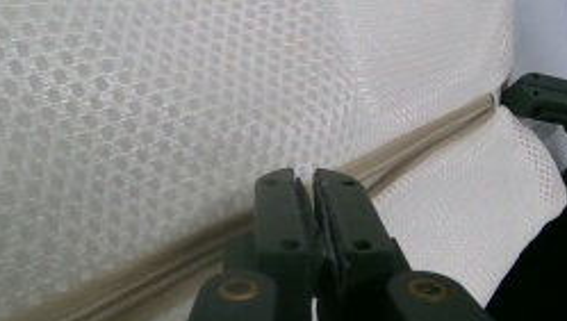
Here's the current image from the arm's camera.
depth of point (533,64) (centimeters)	36.1
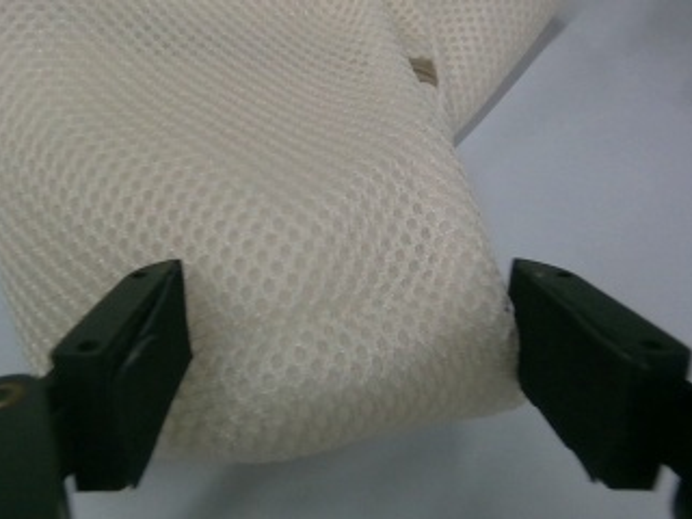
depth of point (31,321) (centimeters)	11.3
